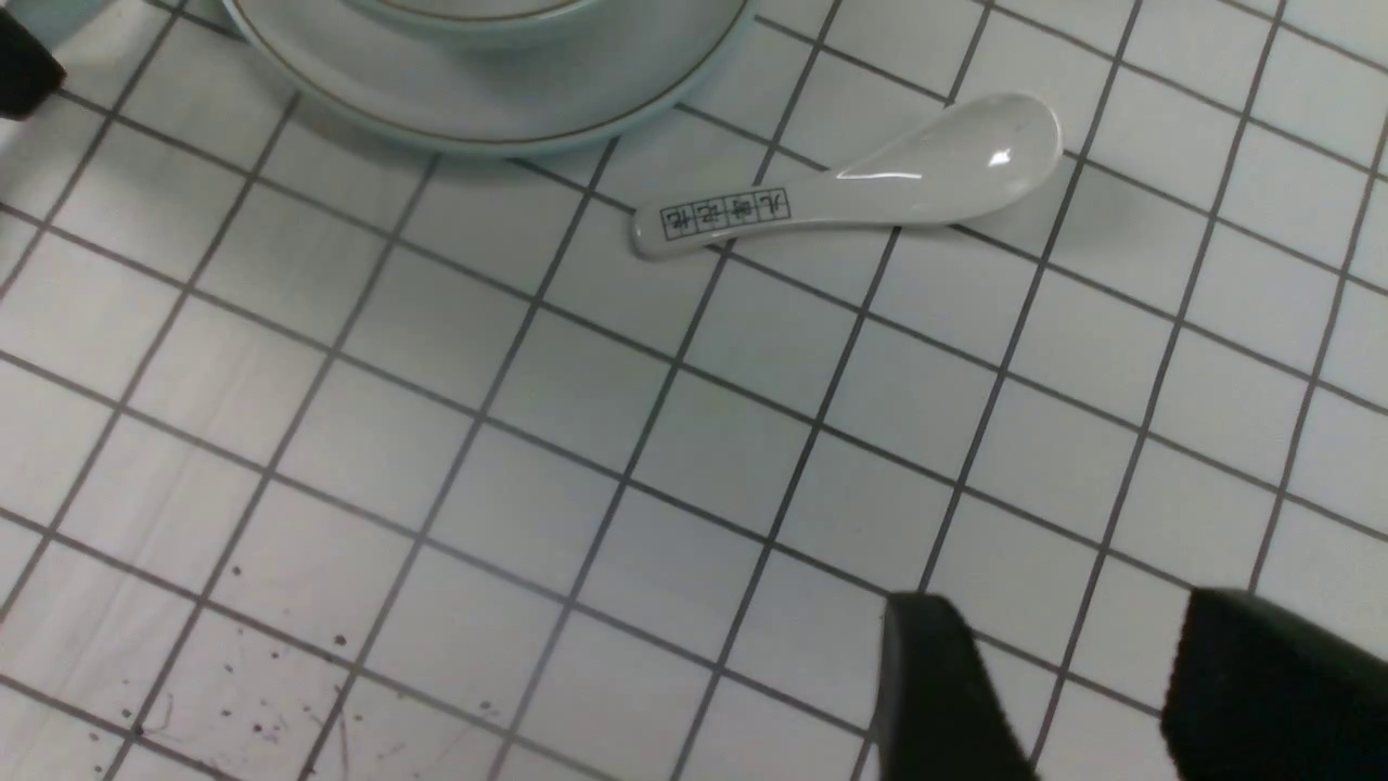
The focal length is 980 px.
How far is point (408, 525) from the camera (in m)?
0.291
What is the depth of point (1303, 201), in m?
0.338
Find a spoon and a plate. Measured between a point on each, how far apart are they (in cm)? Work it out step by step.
Spoon: pixel (961, 169), depth ≈ 31.1 cm
Plate: pixel (537, 101), depth ≈ 30.8 cm
Offset in the image plane ≈ 13.5 cm
Depth offset = 31.1 − 30.8 = 0.3 cm
Distance = √(offset in the image plane² + depth offset²) = √(13.5² + 0.3²) = 13.5 cm
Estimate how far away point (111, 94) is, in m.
0.310
